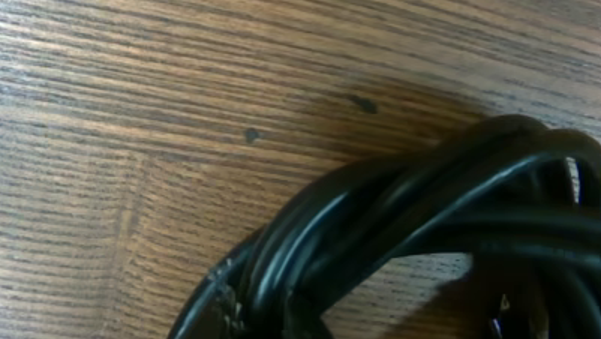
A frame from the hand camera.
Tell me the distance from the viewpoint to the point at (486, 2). 4.4 inches.
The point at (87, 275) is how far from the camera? 4.1 inches.
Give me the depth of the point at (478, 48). 4.5 inches.
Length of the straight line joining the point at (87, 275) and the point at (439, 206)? 2.9 inches.
